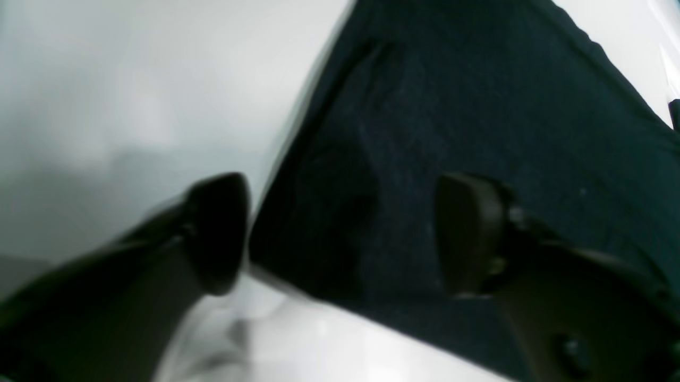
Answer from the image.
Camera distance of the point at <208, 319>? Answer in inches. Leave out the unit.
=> 4.2
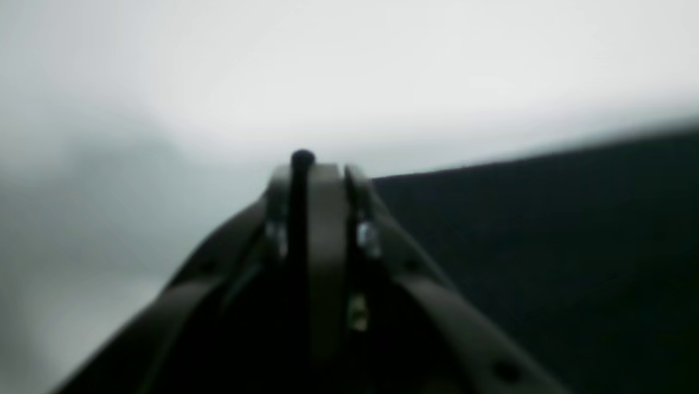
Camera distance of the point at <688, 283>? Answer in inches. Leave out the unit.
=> 6.9
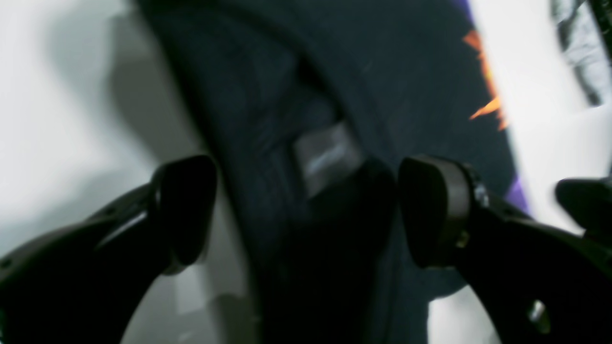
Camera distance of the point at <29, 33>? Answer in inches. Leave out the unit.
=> 3.5
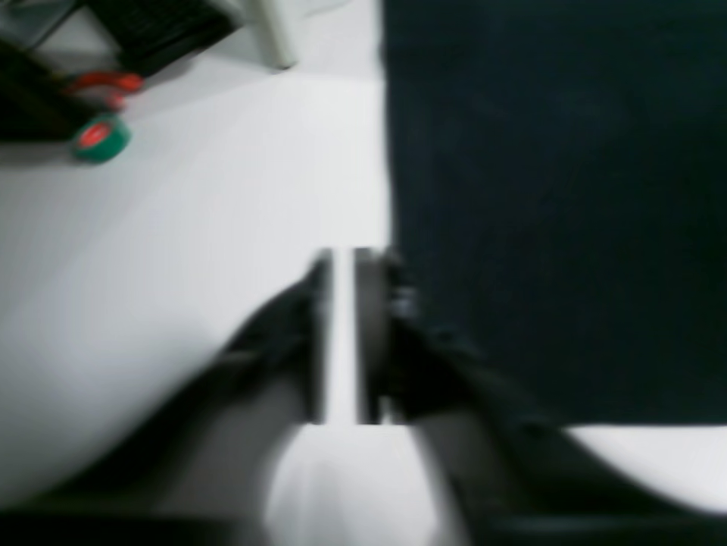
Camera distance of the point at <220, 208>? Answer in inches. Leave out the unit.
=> 13.0
